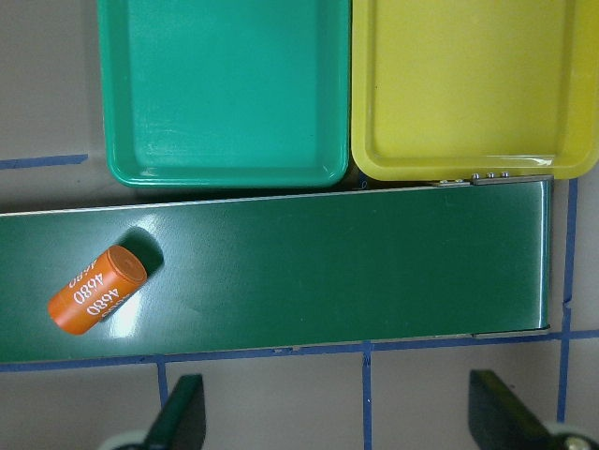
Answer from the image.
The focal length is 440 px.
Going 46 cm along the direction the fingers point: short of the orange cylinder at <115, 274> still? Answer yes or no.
no
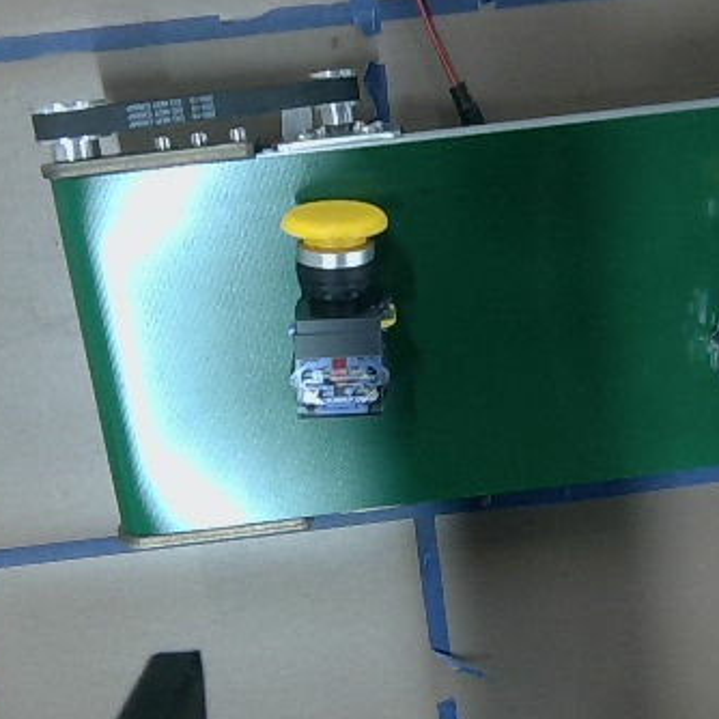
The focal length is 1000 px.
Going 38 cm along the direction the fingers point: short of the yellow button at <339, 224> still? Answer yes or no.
no
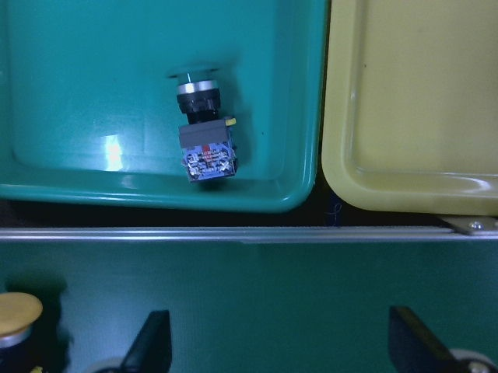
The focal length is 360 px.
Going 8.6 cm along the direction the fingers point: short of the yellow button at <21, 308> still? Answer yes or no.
no
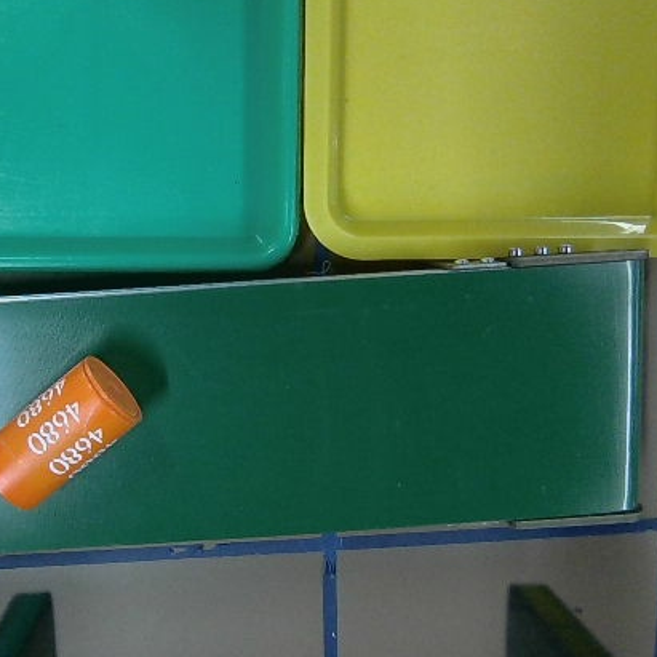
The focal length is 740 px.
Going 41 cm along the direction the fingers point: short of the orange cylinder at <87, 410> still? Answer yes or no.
no
